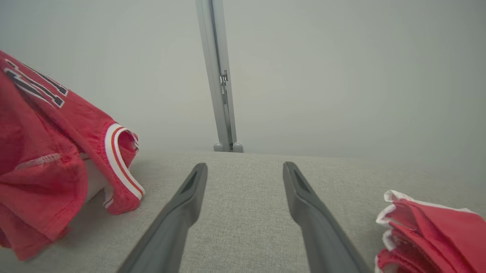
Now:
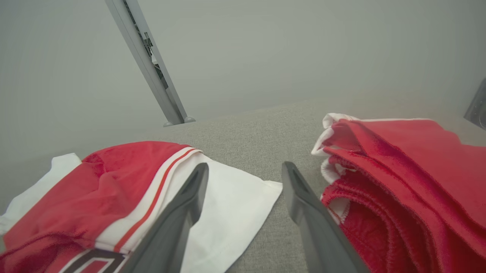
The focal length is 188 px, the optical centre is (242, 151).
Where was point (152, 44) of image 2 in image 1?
[227, 79]
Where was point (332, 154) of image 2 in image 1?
[394, 228]
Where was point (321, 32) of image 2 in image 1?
[379, 97]
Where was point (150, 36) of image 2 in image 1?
[228, 74]
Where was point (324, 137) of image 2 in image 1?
[388, 211]
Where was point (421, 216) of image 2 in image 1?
out of view
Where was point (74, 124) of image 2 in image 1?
[141, 125]
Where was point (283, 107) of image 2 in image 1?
[337, 162]
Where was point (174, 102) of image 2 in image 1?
[229, 127]
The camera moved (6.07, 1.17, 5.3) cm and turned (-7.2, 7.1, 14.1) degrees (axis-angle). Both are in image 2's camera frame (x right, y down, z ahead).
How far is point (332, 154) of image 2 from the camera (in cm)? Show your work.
Match in image 1: (394, 228)
Lens distortion: too large to triangulate
Depth by eye ≈ 12.4 cm
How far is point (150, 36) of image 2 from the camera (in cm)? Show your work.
Match in image 1: (228, 74)
Lens distortion: small
With the camera's turn undone = (228, 74) rotated by (7.2, -7.1, -14.1) degrees = (180, 52)
Parallax in x = 180 - 150 = 30 px
Pixels from centre = 180 - 242 = -62 px
Depth = (focal length × move right - pixels from centre × move ahead) / parallax = (188 × 6.07 - (-62) × 5.3) / 30 = (1141.16 - (-328.6)) / 30 = 1469.76 / 30 = 49.0 cm
